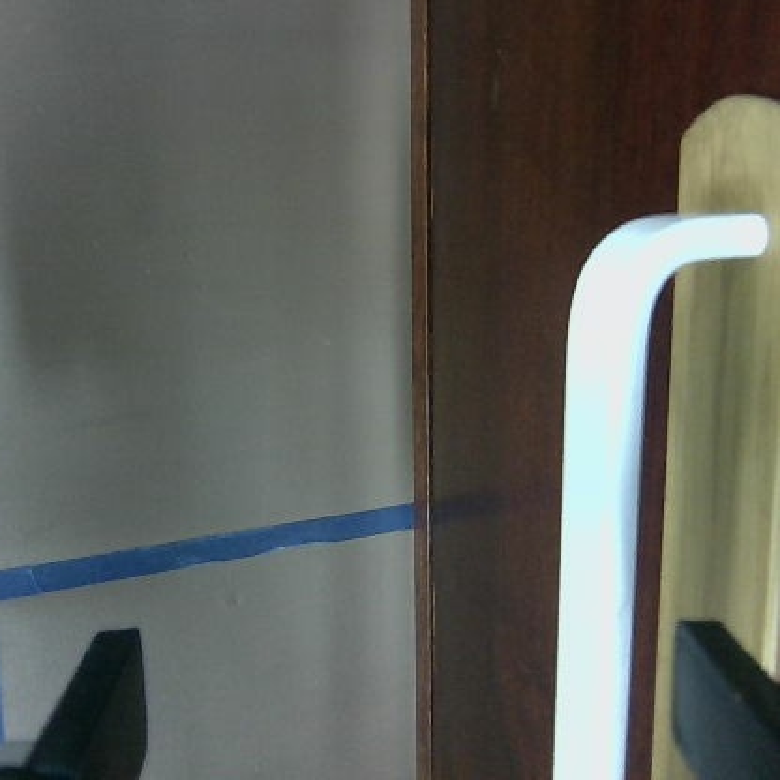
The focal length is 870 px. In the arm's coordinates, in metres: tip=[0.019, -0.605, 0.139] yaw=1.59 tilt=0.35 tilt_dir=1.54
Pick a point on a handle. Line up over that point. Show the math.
Handle: at (636, 259)
Spot straight below the gripper: (227, 453)
Error right in the image ≈ 0.034 m
Error up in the image ≈ 0.070 m
Image right, in the arm's axes = (cos(yaw), sin(yaw)) = (cos(1.59), sin(1.59)) = (-0.019, 1.000)
Image up, in the arm's axes = (-sin(yaw), cos(yaw)) = (-1.000, -0.019)
Move = error right × image right + error up × image up = 0.034 × (-0.019, 1.000) + 0.070 × (-1.000, -0.019) = (-0.071, 0.033) m
Target = tip + move = (0.019, -0.605) + (-0.071, 0.033) = (-0.052, -0.572) m
Distance to move = √((-0.071)² + 0.033²) = 0.078 m
Lined up before the move (within 0.02 m)? 0.078 ≥ 0.02, so no
